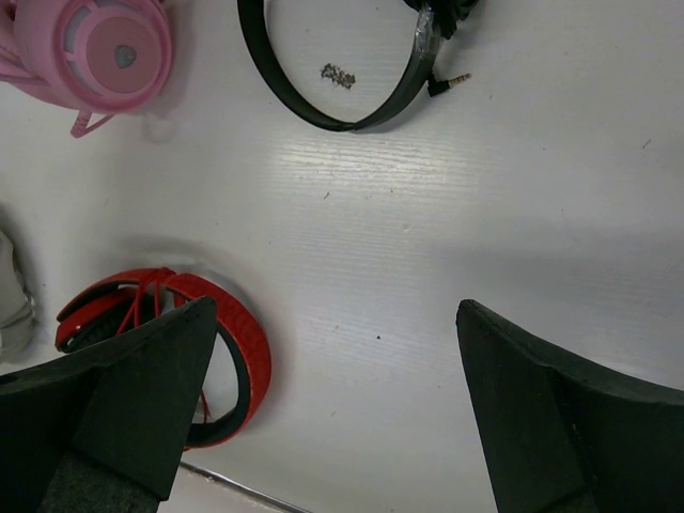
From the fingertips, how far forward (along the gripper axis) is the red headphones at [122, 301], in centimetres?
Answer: 11.9 centimetres
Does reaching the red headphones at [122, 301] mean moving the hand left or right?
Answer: left
